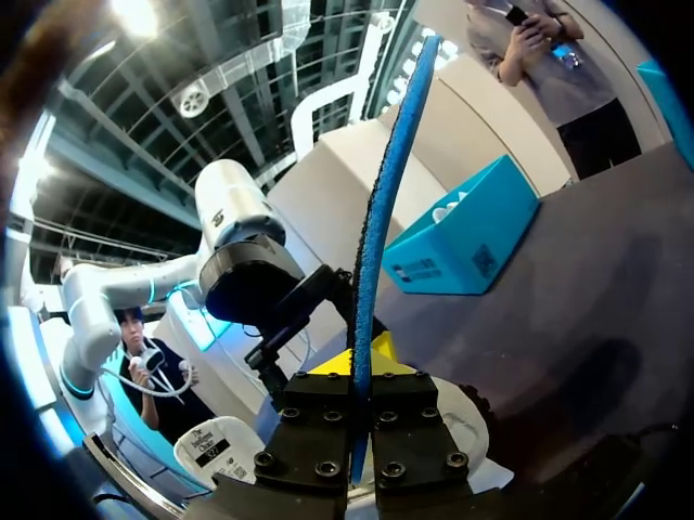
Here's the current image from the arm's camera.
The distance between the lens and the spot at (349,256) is 1.88 m.
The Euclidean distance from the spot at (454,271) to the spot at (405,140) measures 0.33 m.
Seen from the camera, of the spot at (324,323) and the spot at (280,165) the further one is the spot at (280,165).
